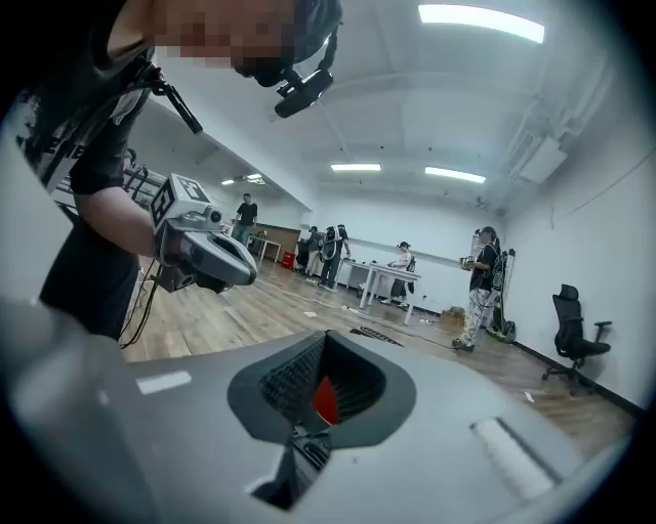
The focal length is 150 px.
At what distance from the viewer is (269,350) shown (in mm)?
73

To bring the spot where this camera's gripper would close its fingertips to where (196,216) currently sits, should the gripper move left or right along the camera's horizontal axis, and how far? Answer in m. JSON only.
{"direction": "left", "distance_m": 0.177}

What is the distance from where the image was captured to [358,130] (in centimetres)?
287.8

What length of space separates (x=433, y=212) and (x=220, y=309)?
5049 millimetres

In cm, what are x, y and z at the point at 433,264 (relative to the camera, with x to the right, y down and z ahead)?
(285.6, 23.4, 374.5)

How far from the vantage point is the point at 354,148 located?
136.73 inches

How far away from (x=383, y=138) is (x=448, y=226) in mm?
2845

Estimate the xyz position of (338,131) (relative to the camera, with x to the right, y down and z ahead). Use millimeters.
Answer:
(252, -2878, 3015)

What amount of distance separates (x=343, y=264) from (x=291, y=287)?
2.394 metres

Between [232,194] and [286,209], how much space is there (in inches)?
95.35

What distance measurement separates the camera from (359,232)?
484.0 centimetres

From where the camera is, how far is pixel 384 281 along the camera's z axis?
13.701 feet

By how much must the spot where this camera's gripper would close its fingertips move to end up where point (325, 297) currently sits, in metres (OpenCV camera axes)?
(-0.036, 0.679, 2.580)

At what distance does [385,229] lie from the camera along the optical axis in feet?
14.762

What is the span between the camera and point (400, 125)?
2406 millimetres

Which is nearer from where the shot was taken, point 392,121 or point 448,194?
point 392,121

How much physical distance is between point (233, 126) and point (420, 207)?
5.077m

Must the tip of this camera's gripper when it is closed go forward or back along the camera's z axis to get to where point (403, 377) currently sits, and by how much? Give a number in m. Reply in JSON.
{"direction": "back", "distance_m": 0.057}

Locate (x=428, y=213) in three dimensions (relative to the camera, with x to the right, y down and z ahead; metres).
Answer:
(2.896, -1.223, 3.912)

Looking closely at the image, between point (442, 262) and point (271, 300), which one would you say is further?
point (442, 262)

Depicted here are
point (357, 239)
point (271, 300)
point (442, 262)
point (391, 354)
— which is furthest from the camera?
point (357, 239)

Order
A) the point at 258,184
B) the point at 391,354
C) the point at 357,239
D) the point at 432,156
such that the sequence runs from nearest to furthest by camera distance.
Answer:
the point at 391,354
the point at 432,156
the point at 357,239
the point at 258,184

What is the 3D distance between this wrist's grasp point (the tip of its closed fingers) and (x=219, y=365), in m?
0.069

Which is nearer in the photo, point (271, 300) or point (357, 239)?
point (271, 300)

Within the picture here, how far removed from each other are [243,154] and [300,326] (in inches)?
138.32

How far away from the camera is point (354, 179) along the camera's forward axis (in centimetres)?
470.8

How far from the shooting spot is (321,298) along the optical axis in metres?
2.551
